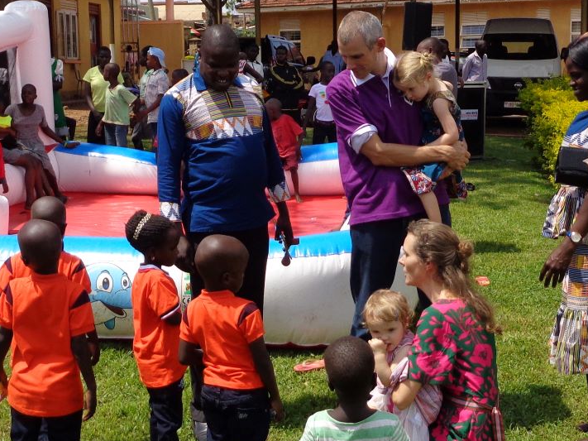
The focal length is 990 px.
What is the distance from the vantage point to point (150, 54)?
12.0m

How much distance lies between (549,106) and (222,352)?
1028 cm

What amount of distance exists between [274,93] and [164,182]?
359 inches

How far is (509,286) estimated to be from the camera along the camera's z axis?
23.9 ft

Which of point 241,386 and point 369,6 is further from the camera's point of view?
point 369,6

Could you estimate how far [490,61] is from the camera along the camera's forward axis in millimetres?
19066

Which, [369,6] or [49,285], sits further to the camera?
[369,6]

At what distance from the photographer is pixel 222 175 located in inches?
163

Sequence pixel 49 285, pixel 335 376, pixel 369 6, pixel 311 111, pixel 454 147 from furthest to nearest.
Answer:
pixel 369 6 > pixel 311 111 > pixel 454 147 > pixel 49 285 > pixel 335 376

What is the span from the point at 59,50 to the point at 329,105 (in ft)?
75.2

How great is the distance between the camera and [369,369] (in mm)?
3010

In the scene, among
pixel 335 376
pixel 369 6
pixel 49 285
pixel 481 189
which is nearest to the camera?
pixel 335 376

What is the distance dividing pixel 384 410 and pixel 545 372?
2038 millimetres

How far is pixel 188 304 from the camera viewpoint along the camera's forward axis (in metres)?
3.69

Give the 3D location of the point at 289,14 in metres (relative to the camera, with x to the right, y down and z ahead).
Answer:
(-0.16, -6.89, 33.08)

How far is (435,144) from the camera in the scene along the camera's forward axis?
4362 millimetres

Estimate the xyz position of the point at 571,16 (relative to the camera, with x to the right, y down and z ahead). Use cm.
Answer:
(861, -631, 3053)

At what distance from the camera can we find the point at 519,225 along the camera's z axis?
9.52m

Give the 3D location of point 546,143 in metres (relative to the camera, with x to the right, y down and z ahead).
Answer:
(3.09, -0.94, 12.12)

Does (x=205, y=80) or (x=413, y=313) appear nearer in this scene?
(x=205, y=80)

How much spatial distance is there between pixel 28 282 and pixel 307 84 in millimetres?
15588

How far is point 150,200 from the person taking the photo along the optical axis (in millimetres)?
10415

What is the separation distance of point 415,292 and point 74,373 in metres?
2.60
